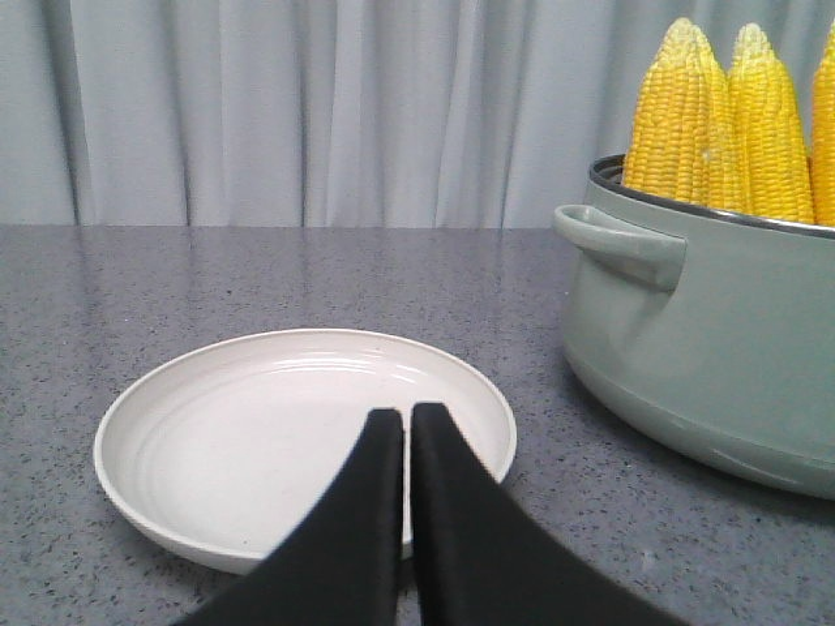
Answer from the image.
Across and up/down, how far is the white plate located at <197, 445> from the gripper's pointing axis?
left 9.9 cm, then down 12.2 cm
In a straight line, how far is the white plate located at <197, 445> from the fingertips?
23.4 cm
